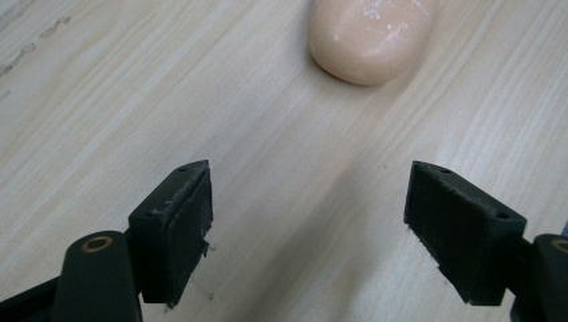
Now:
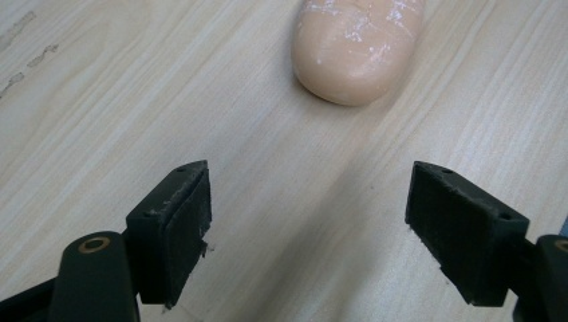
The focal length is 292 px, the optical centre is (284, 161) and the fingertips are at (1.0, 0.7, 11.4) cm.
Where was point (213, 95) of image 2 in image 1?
[227, 72]
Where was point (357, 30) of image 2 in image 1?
[376, 7]
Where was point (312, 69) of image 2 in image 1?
[329, 45]
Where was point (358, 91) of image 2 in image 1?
[374, 69]
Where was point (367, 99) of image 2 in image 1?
[383, 78]
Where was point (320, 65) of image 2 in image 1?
[338, 41]
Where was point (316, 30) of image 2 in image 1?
[335, 6]
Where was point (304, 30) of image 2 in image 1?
[322, 6]
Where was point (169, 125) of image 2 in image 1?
[182, 100]
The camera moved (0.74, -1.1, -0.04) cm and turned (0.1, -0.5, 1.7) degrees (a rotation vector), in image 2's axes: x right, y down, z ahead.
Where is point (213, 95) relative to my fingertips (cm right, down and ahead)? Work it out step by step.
In image 1: (227, 72)
Lens distortion: small
Corrected for the turn = (227, 72) rotated by (-0.1, 0.5, -1.7) degrees = (227, 74)
Shift in y = 74 − 95 = -21 px
Pixels from centre = 74 − 161 = -87 px
Depth = (focal length × move down − pixels from centre × move ahead) / shift = (292 × (-1.1) − (-87) × (-0.04)) / (-21) = (-321.2 − 3.48) / (-21) = -324.68 / (-21) = 15.5 cm
Right of the camera = (x − centre x) × depth / focal length = (213 − 284) × 15.5 / 292 = -3.8 cm
Down from the camera = (y − centre y) × depth / focal length = (95 − 161) × 15.5 / 292 = -3.5 cm
From the fingertips = (right, down, depth) − fingertips = (-3.8, -3.5, 15.5) − (1.0, 0.7, 11.4) = (-4.8, -4.2, 4.1) cm
Between the fingers? no
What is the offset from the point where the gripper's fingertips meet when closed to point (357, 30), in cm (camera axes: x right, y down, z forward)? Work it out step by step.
In image 1: (376, 7)
Lens distortion: small
Corrected for the turn = (376, 7) rotated by (-0.1, 0.5, -1.7) degrees = (374, 5)
Shift in y = 5 − 30 = -25 px
Pixels from centre = 5 − 161 = -156 px
Depth = (focal length × move down − pixels from centre × move ahead) / shift = (292 × (-1.1) − (-156) × (-0.04)) / (-25) = (-321.2 − 6.24) / (-25) = -327.44 / (-25) = 13.1 cm
Right of the camera = (x − centre x) × depth / focal length = (357 − 284) × 13.1 / 292 = 3.3 cm
Down from the camera = (y − centre y) × depth / focal length = (30 − 161) × 13.1 / 292 = -5.9 cm
From the fingertips = (right, down, depth) − fingertips = (3.3, -5.9, 13.1) − (1.0, 0.7, 11.4) = (2.3, -6.6, 1.7) cm
Between the fingers? no
